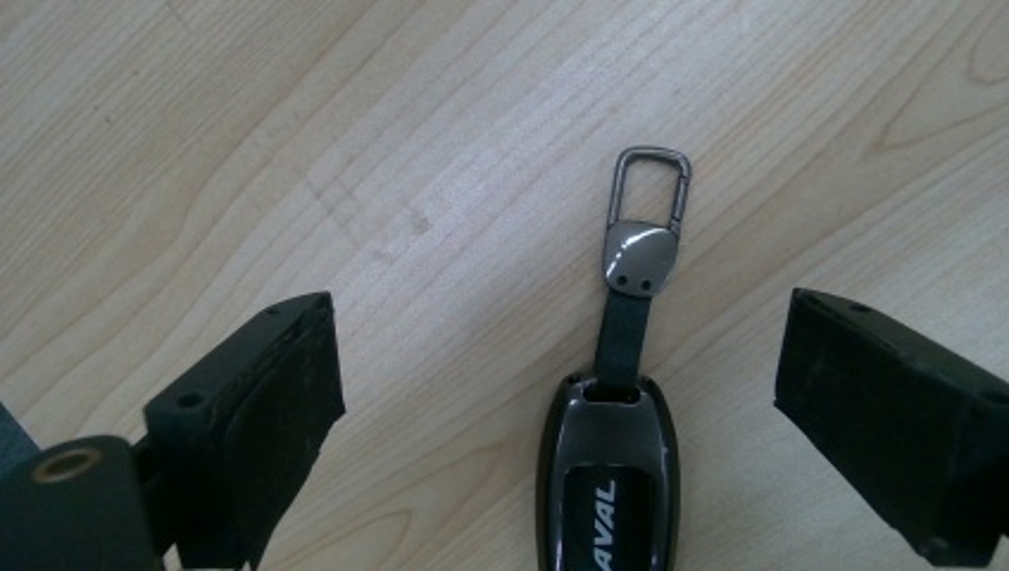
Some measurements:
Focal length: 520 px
the metal key clip @ (643,243) grip opening (cm): 2.0
the metal key clip @ (643,243) longest dimension (cm): 4.4
estimated 3D distance, the metal key clip @ (643,243) to the key fob @ (608,491) (cm): 7.1
